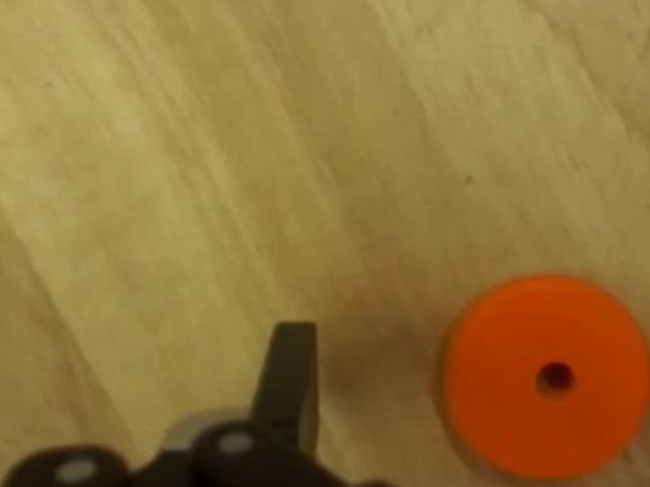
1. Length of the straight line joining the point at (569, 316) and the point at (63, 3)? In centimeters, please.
10
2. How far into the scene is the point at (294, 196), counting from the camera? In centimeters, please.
16
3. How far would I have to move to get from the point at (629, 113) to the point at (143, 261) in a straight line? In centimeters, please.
9
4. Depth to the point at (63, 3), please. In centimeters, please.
16
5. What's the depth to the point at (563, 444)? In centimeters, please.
16
